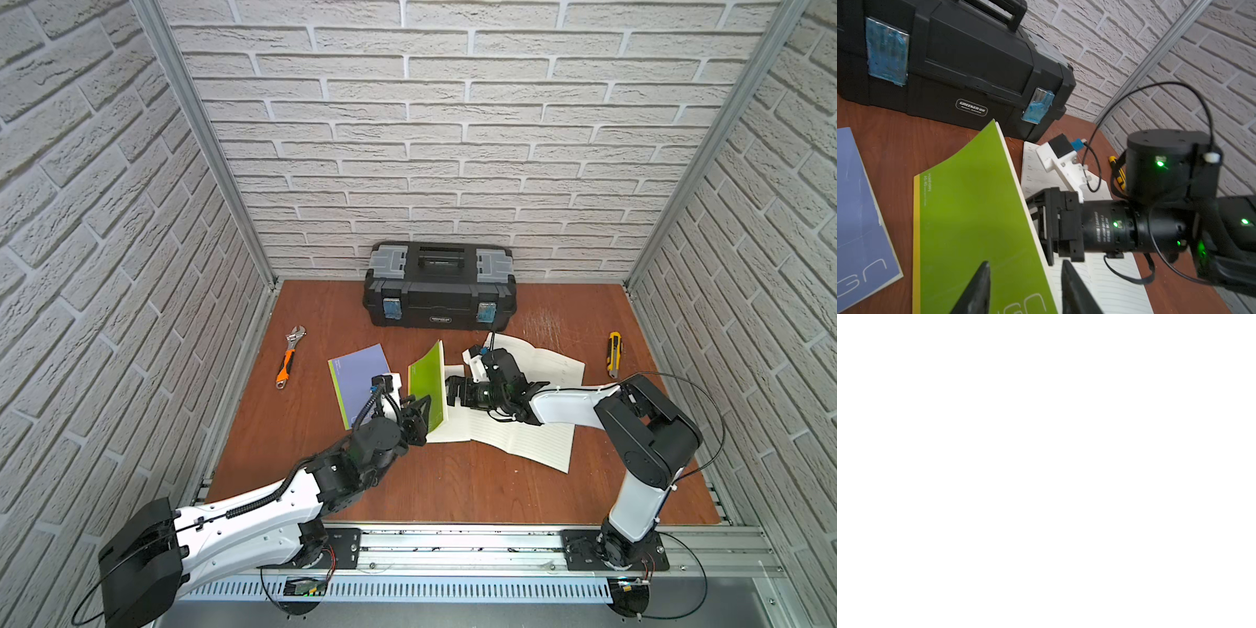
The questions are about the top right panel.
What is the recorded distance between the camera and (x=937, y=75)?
0.899 ft

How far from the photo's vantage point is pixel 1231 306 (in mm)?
524

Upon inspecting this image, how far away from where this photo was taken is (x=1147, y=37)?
2.292 ft

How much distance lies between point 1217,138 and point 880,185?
82.2 cm

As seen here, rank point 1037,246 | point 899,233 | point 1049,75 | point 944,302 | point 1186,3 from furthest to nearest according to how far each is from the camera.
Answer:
point 1186,3 > point 1049,75 > point 899,233 > point 944,302 > point 1037,246

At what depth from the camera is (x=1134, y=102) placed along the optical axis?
2.706 feet

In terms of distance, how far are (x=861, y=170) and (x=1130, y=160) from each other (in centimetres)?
32.8

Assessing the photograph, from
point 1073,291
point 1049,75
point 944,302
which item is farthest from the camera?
point 1049,75

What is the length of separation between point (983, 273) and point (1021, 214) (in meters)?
0.07

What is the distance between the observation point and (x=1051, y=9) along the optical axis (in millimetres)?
515

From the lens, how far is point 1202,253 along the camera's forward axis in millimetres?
189

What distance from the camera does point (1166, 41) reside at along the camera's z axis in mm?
727

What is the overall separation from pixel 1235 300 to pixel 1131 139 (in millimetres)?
621

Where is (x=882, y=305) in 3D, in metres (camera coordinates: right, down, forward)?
(-0.160, 0.135, 0.160)

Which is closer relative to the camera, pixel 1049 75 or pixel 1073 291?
pixel 1073 291

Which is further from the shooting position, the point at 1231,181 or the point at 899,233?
the point at 1231,181

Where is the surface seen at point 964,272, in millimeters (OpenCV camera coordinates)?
(-73, 97, 156)

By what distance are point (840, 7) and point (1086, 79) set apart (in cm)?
66.8

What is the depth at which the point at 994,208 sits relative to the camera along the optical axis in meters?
0.16

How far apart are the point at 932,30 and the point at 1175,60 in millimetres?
798

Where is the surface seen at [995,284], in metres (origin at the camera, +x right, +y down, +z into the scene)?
(-0.039, 0.091, 0.135)

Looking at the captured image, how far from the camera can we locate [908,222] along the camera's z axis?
0.21 meters

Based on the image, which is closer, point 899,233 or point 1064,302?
point 1064,302
